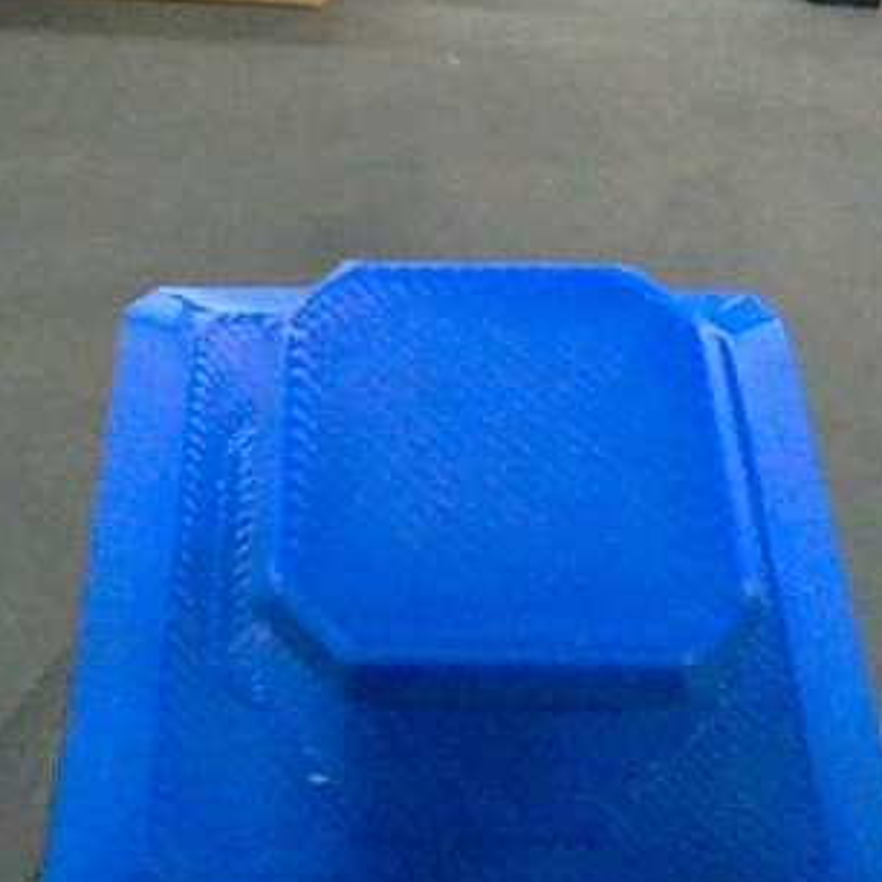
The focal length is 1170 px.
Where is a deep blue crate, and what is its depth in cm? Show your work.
Pixel: (391, 458)
Edges: (79, 650), (857, 650)
Size in the image = 857 - 79 = 778 px
Real size ~ 4.4 cm
Distance from the camera = focal length * real size / size in the image = 1170 * 4.4 / 778 = 6.6 cm
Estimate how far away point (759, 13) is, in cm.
118.4
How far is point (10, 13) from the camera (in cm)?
104.3
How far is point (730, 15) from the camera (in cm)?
116.7
